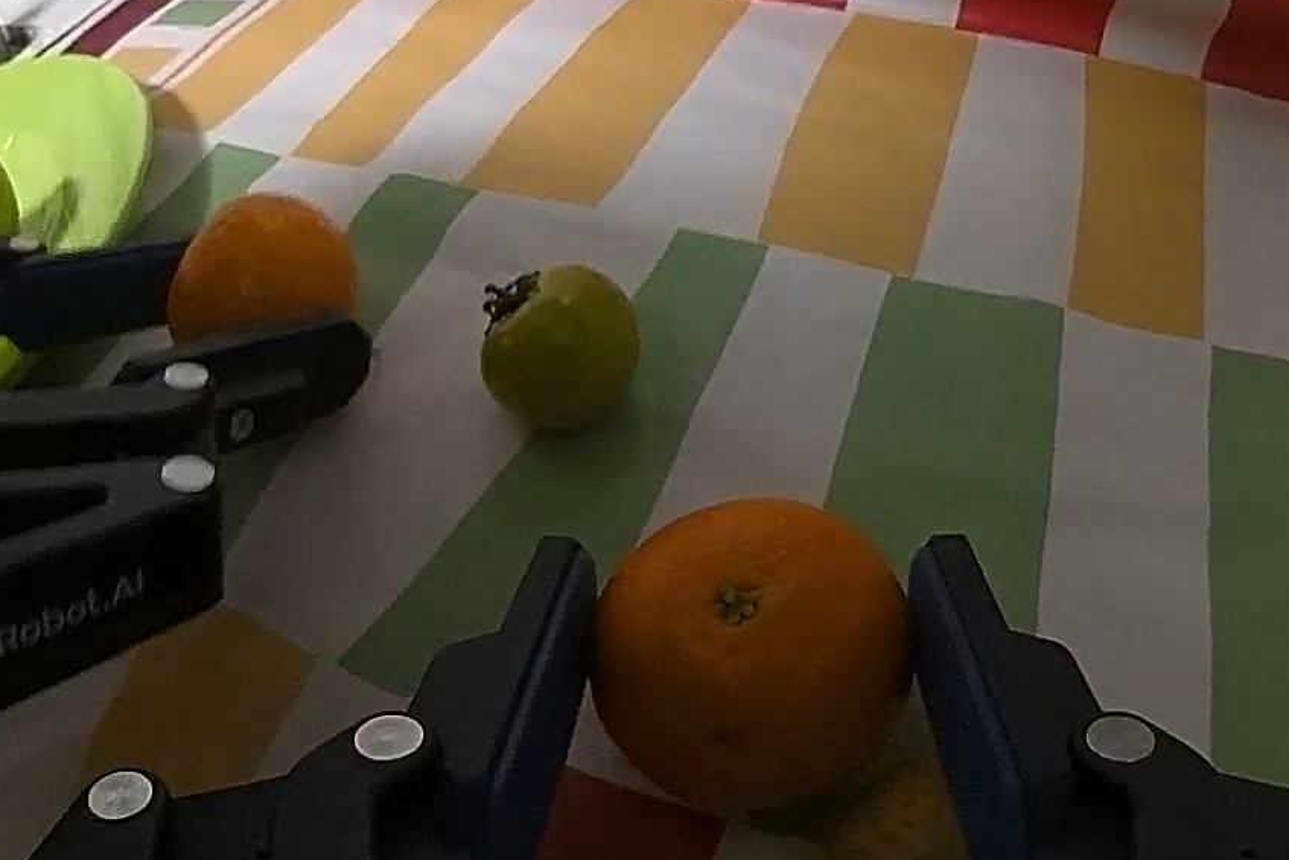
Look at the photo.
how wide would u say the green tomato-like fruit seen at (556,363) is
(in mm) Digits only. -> 27
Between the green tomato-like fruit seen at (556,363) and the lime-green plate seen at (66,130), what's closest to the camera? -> green tomato-like fruit
